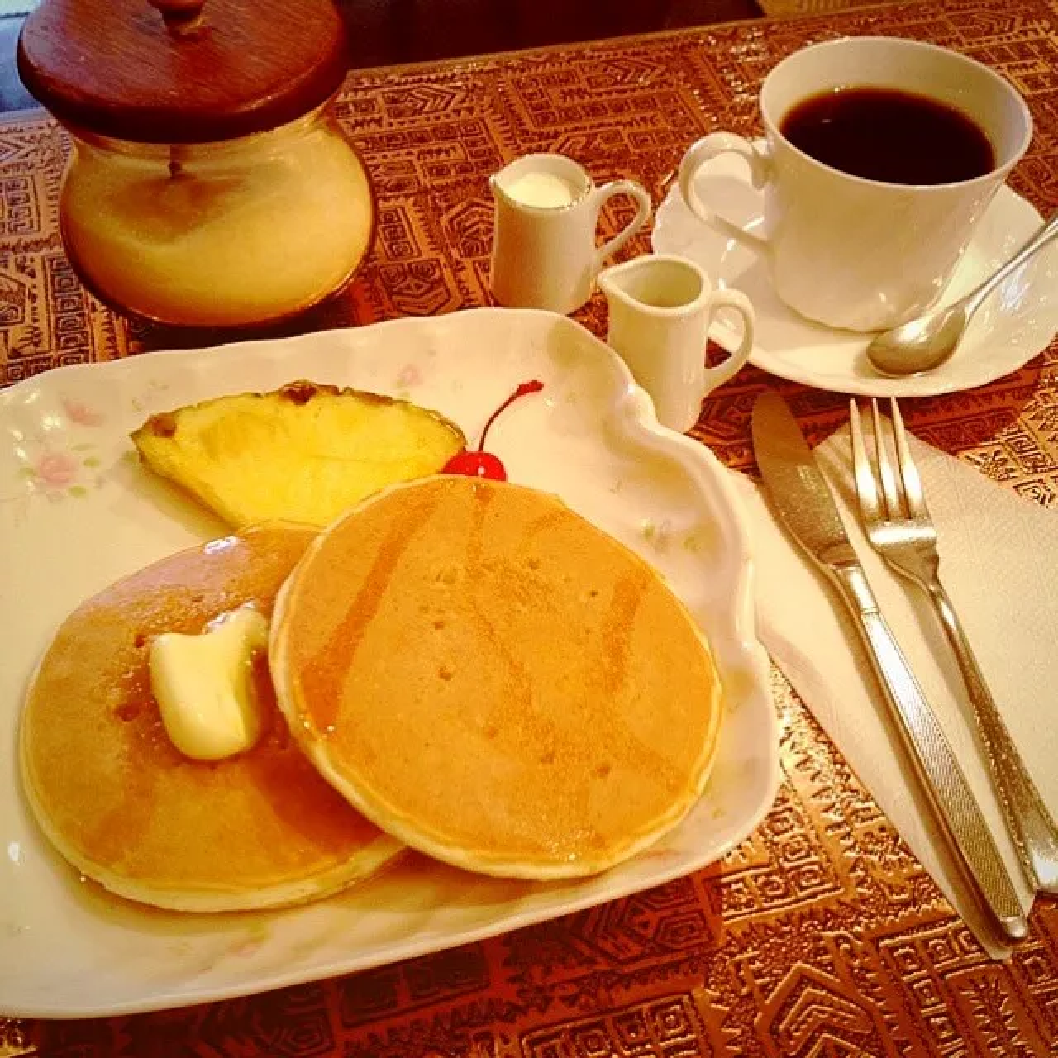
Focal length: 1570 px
What would a ruler say the pineapple slice is, lengthwise?
9.6cm.
Can I get the width of the white coffee cup at (x=858, y=215)?
8.8cm.
distance from the silver knife at (x=886, y=657) to the pat of butter at (x=210, y=685)?
19.0cm.
What's the pat of butter's width?
2.7cm.
Depth-wise, the white coffee cup at (x=858, y=215) or the pat of butter: which comes first?
The pat of butter.
